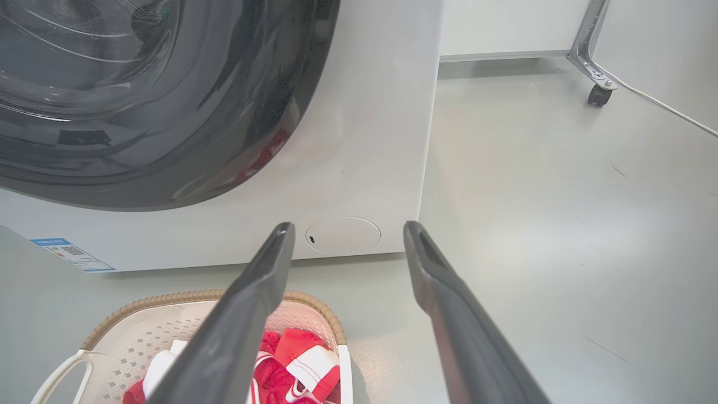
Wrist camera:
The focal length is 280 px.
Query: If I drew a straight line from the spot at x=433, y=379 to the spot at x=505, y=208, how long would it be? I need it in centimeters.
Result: 33.6 centimeters
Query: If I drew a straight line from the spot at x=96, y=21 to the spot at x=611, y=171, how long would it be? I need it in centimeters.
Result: 79.8 centimeters
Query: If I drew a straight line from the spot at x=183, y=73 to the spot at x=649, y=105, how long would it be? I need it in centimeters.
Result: 103.4 centimeters
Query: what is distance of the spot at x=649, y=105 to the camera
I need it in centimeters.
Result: 67.7 centimeters
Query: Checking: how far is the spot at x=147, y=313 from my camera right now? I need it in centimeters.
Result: 33.7 centimeters
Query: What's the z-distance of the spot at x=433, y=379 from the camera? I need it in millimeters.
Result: 359 millimeters
